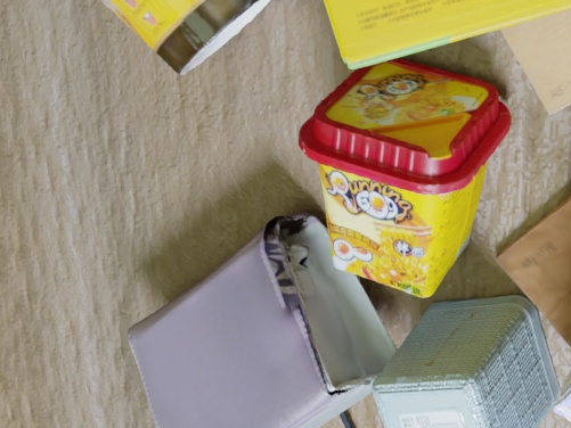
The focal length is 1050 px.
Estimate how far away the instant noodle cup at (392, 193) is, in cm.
68.9
